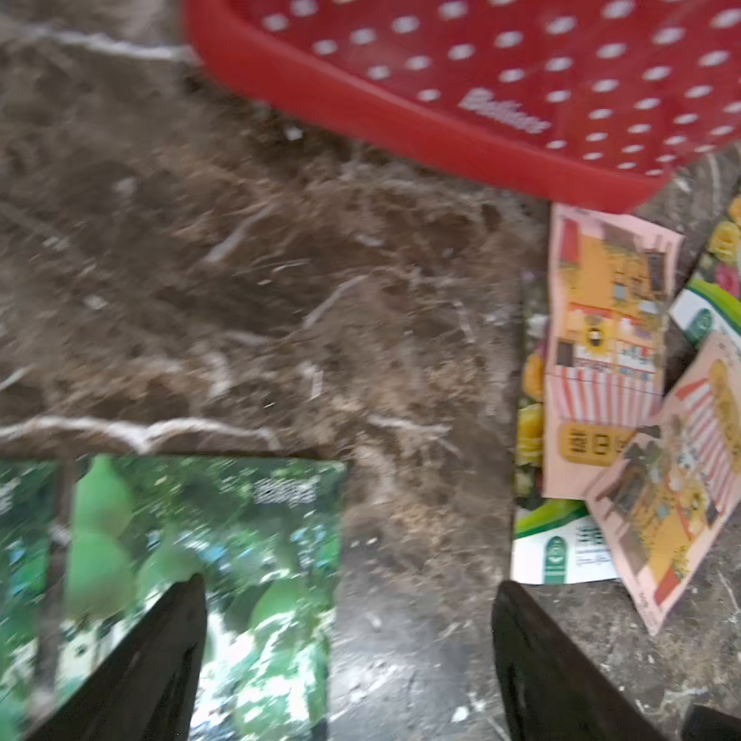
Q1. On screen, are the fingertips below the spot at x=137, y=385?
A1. Yes

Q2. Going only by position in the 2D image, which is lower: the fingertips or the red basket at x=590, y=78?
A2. The fingertips

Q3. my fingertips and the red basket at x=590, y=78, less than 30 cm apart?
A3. Yes

